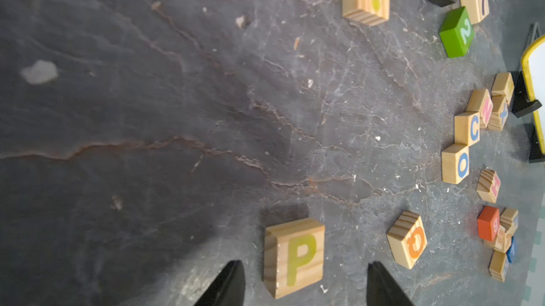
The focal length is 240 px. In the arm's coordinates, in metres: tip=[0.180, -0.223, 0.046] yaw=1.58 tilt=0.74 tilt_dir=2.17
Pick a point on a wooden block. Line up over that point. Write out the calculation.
Wooden block: pixel (294, 240)
Going straight down, the gripper lands at: (273, 249)
Offset right in the image: about 0.011 m
Offset up in the image: about 0.002 m
Image right, in the arm's axes = (cos(yaw), sin(yaw)) = (cos(1.58), sin(1.58)) = (-0.009, 1.000)
Image up, in the arm's axes = (-sin(yaw), cos(yaw)) = (-1.000, -0.009)
Move = offset right * image right + offset up * image up = 0.011 * (-0.009, 1.000) + 0.002 * (-1.000, -0.009) = (-0.002, 0.011) m
New position = tip + move = (0.180, -0.223) + (-0.002, 0.011) = (0.178, -0.212) m
Distance to move = sqrt((-0.002)^2 + 0.011^2) = 0.011 m
Lined up already (within 0.02 m)? 0.011 < 0.02, so yes
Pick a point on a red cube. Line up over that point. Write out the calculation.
Red cube: pixel (489, 217)
Going straight down, the gripper lands at: (273, 249)
Offset right in the image: about 0.309 m
Offset up in the image: about -0.058 m, after correcting for the viewing angle (in raw pixels, the point is above the landing spot)
Image right, in the arm's axes = (cos(yaw), sin(yaw)) = (cos(1.58), sin(1.58)) = (-0.009, 1.000)
Image up, in the arm's axes = (-sin(yaw), cos(yaw)) = (-1.000, -0.009)
Move = offset right * image right + offset up * image up = 0.309 * (-0.009, 1.000) + (-0.058) * (-1.000, -0.009) = (0.055, 0.310) m
New position = tip + move = (0.180, -0.223) + (0.055, 0.310) = (0.235, 0.087) m
Distance to move = sqrt(0.055^2 + 0.310^2) = 0.315 m
Lined up already (within 0.02 m)? 0.315 >= 0.02, so no
